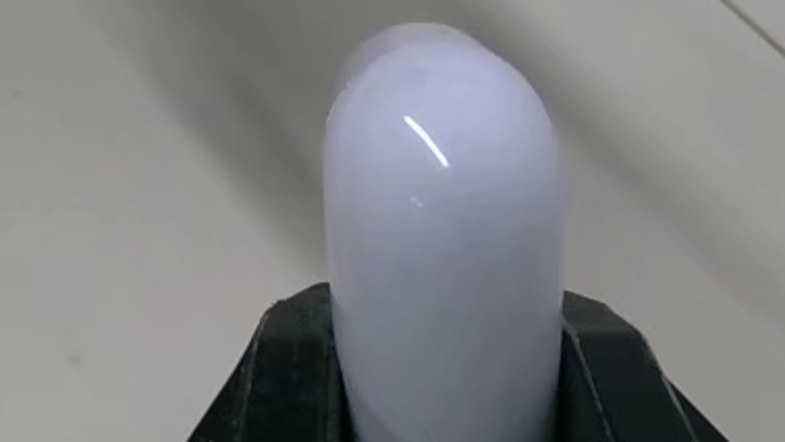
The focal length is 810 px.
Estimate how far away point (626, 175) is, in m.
0.218
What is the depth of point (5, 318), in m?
0.182
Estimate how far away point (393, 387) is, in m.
0.069
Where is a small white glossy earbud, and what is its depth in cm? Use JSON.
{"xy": [445, 167], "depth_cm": 6.7}
